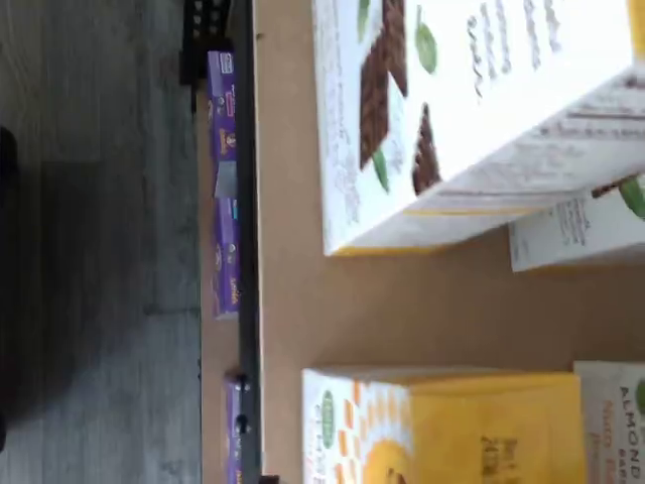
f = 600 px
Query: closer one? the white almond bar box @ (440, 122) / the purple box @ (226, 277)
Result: white almond bar box
